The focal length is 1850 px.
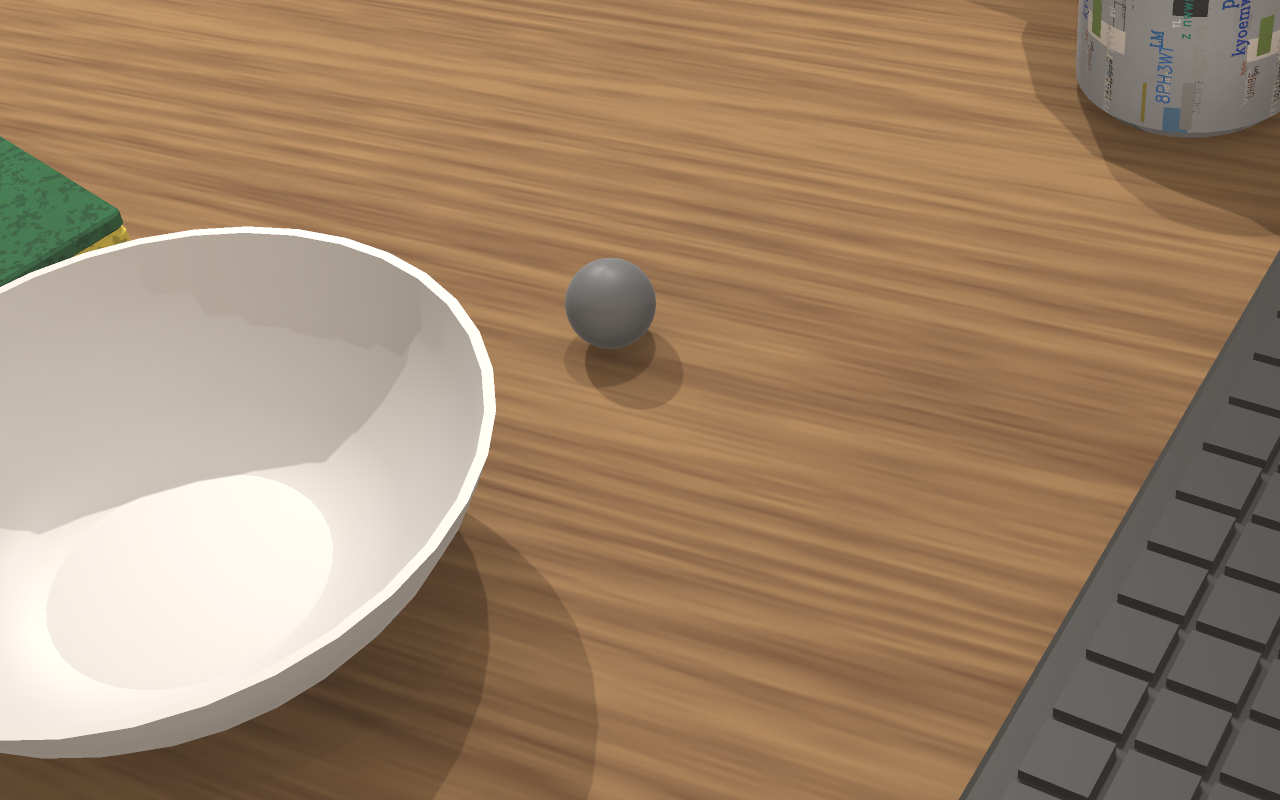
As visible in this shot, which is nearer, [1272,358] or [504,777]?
[504,777]

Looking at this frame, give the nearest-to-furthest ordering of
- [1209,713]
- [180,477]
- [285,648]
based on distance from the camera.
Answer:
[1209,713], [285,648], [180,477]

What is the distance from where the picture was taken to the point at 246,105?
678mm

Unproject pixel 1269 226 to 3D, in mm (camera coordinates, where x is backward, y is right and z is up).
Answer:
(-556, 189, 52)

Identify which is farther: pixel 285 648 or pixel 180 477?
pixel 180 477

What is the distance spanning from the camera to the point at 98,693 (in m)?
0.467

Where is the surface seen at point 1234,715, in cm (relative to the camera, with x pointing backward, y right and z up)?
(-41.0, 13.2, -7.0)

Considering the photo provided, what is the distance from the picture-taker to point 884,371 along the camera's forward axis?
0.529 meters

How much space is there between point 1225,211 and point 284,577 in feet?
0.987

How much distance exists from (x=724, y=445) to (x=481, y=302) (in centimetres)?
10.4

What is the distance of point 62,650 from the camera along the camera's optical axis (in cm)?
48.0

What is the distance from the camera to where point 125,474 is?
1.726ft

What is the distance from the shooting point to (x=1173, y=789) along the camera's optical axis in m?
0.394

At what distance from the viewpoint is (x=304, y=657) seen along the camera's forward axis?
0.405 meters

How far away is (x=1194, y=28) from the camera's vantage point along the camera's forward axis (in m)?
0.561

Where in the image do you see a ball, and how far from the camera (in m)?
[610,303], 0.532 m

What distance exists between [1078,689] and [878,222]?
0.673 feet

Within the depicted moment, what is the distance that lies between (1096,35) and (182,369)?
302 mm
